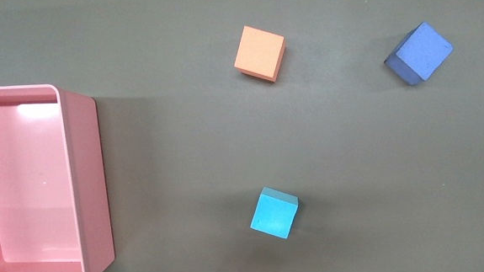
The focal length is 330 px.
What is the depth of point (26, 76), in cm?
56.3
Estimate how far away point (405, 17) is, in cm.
51.3
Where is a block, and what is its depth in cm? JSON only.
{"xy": [423, 50], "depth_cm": 46.0}
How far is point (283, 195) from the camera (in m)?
0.537
